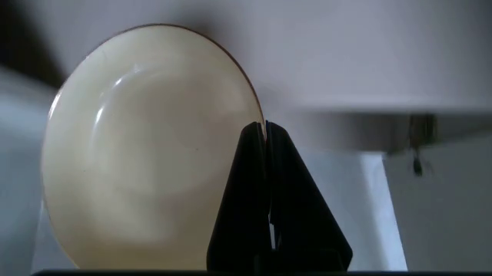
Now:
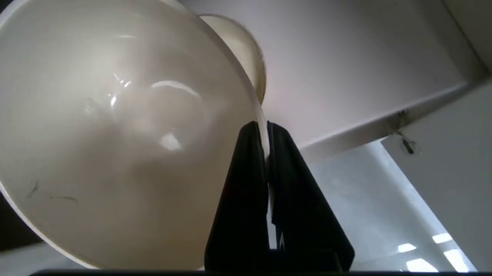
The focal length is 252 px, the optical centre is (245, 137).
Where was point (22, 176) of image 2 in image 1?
out of view
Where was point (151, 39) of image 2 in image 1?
out of view
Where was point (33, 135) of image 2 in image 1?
out of view
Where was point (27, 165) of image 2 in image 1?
out of view
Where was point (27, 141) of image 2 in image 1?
out of view
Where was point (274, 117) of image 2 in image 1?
[338, 58]
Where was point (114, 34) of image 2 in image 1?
out of view
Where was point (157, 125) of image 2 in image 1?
out of view
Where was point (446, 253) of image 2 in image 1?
out of view
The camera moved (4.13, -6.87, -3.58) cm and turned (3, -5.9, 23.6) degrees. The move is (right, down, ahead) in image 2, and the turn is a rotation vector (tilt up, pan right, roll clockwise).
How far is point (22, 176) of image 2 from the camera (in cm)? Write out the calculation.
In image 1: out of view, so can't triangulate
Depth ≈ 14.3 cm
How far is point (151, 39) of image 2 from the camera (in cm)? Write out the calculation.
In image 1: out of view, so can't triangulate
Depth ≈ 14.9 cm
